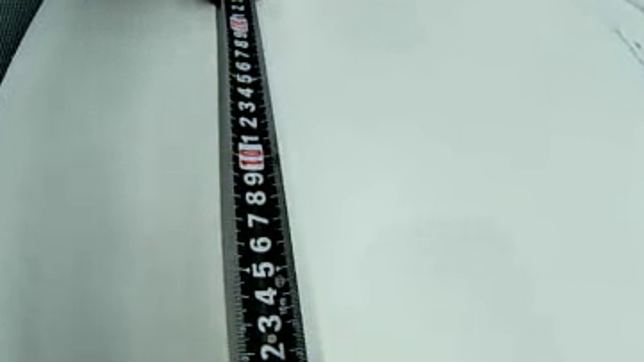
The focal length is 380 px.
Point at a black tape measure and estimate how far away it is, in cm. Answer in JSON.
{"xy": [266, 336], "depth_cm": 12.7}
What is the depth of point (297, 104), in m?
0.178
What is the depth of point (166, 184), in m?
0.161
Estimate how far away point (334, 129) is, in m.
0.171
